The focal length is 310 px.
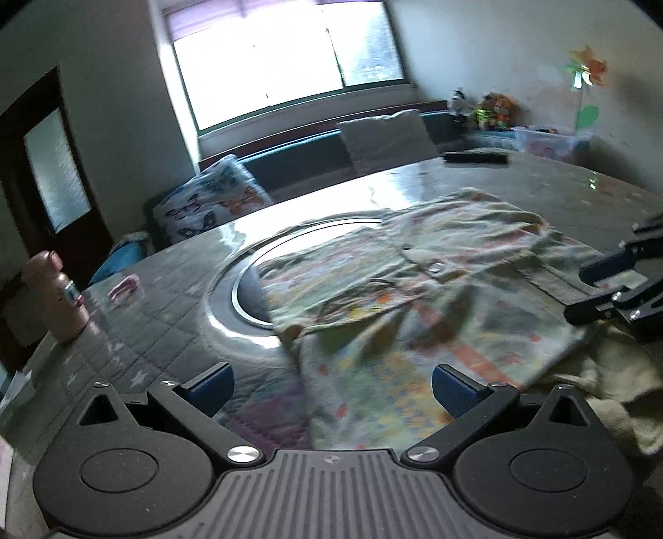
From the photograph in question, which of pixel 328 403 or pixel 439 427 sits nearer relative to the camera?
pixel 439 427

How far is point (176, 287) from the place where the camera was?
0.420m

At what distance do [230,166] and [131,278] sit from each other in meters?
1.404

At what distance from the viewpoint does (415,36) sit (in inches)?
80.23

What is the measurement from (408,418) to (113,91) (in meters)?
2.405

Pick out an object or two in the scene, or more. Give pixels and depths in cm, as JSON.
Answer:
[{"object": "round quilted table", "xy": [137, 332], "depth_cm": 33.4}]

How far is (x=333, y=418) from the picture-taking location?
0.167 meters

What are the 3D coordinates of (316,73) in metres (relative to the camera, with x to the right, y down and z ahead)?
(-0.169, -2.026, 2.336)

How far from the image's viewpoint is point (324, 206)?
21.57 inches

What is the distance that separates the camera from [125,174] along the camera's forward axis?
1.644m

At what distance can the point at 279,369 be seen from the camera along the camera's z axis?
0.226 m

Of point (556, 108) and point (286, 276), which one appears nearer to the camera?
point (286, 276)

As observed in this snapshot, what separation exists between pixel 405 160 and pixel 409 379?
1.952 meters

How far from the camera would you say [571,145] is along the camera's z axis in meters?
1.073

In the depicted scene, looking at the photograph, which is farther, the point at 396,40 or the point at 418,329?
the point at 396,40

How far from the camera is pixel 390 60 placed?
2414 millimetres

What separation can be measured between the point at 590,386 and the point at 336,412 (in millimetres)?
152

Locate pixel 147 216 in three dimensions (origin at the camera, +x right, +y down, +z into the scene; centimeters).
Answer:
(-122.9, -49.1, 171.1)
